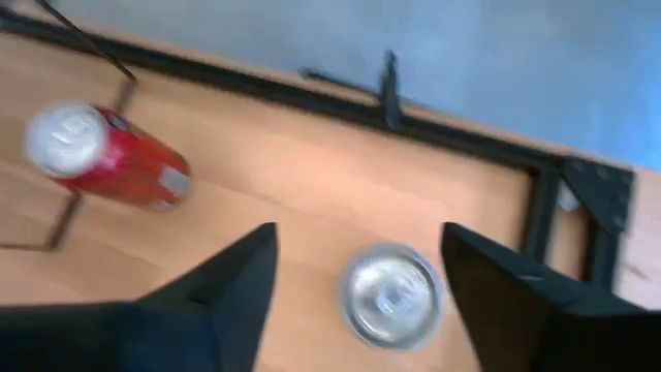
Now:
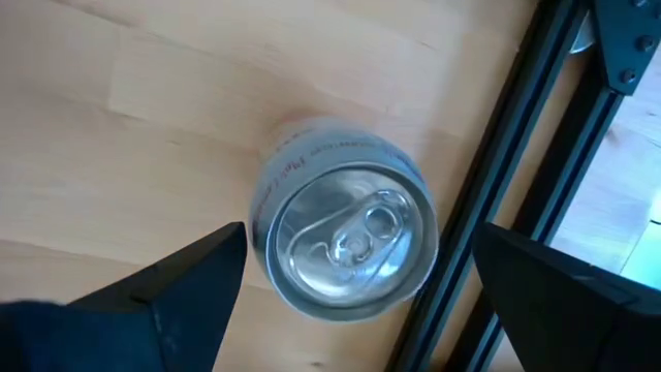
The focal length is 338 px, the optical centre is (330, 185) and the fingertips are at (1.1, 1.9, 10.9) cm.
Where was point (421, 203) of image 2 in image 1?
[424, 272]
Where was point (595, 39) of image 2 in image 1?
[579, 198]
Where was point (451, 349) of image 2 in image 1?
out of view
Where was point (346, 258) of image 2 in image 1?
[388, 307]
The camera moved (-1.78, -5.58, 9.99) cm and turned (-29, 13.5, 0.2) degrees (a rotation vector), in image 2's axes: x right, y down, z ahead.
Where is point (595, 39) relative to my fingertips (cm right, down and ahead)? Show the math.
In image 1: (579, 198)
Lens distortion: small
Corrected for the turn = (579, 198) rotated by (29, -13.5, -0.2) degrees = (491, 24)
Shift in x = 491 − 595 = -104 px
Pixels from centre = 491 − 330 = 161 px
Depth = (focal length × move right − pixels from centre × move ahead) ÷ shift = (338 × (-1.78) − 161 × 9.99) ÷ (-104) = (-601.64 − 1608.39) ÷ (-104) = -2210.03 ÷ (-104) = 21.3 cm
Right of the camera ≈ 17.0 cm
Down from the camera ≈ -9.3 cm
Offset = (right, down, depth) − fingertips = (17.0, -9.3, 21.3) − (1.1, 1.9, 10.9) = (15.9, -11.2, 10.4) cm
Between the fingers? no
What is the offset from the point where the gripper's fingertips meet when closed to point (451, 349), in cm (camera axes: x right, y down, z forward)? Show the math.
In image 1: out of view, so can't triangulate
Estimated depth ≈ 27.0 cm
Right of the camera ≈ 9.8 cm
Down from the camera ≈ 13.2 cm
Offset = (right, down, depth) − fingertips = (9.8, 13.2, 27.0) − (1.1, 1.9, 10.9) = (8.7, 11.3, 16.1) cm
Between the fingers? no
